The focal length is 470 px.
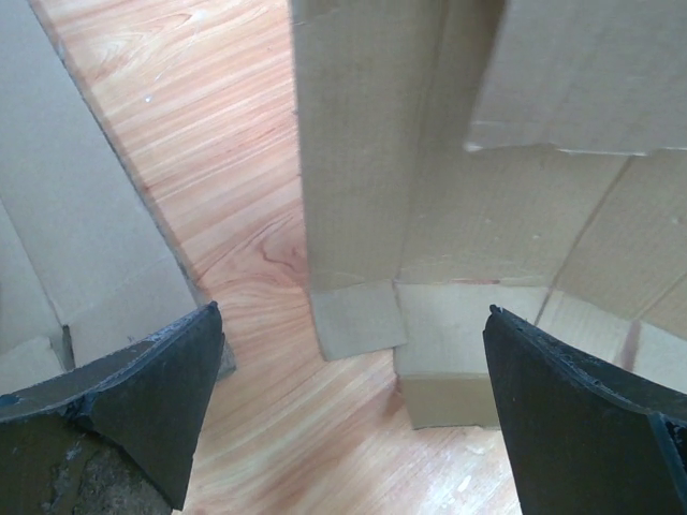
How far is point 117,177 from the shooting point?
233mm

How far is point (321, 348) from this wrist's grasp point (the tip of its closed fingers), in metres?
0.100

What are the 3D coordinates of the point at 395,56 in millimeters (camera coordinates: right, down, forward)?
(16, -63, 145)

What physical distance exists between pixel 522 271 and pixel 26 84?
0.289 metres

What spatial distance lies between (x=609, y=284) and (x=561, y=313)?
0.031 meters

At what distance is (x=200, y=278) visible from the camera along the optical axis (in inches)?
9.92

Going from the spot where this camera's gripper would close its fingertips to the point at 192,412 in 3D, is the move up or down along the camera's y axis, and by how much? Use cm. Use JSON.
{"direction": "down", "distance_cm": 2.2}

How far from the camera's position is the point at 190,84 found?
30.5 centimetres

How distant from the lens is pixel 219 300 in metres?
0.248

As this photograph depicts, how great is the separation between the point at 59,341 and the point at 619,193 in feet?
0.822

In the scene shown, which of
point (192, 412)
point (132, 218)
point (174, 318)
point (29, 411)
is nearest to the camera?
point (29, 411)

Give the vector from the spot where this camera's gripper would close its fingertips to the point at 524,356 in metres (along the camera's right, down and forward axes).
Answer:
(0.042, 0.006, -0.036)

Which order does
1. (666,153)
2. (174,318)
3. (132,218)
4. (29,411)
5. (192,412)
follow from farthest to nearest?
(132,218) > (174,318) > (666,153) > (192,412) > (29,411)

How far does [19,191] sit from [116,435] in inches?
8.06

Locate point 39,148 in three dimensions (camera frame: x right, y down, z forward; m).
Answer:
(-0.156, -0.056, 0.241)

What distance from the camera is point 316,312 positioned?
252 mm

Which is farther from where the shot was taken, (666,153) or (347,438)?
(347,438)

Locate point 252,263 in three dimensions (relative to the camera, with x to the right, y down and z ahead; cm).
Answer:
(-5.0, 0.3, 25.9)

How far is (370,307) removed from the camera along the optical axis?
25.7cm

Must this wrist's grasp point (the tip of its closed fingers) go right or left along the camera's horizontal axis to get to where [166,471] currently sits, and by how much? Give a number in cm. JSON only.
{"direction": "left", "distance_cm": 4.4}

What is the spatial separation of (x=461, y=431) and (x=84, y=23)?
13.78 inches

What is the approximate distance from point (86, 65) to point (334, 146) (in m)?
0.221

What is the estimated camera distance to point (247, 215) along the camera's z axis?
271 mm

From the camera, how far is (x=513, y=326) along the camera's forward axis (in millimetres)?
124

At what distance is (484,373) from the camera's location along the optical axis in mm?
248

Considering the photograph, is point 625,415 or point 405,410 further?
point 405,410

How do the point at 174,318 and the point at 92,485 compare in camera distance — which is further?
the point at 174,318
